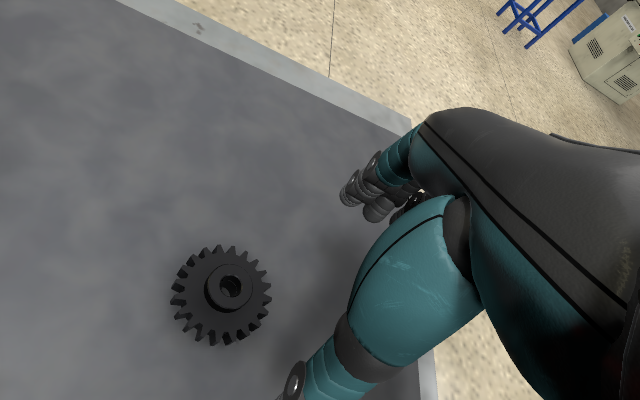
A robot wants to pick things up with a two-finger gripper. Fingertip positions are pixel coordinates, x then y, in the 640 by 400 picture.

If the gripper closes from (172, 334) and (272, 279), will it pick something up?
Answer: Yes

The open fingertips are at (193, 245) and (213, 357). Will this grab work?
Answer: Yes

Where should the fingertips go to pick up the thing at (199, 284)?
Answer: [[181, 252], [263, 336]]

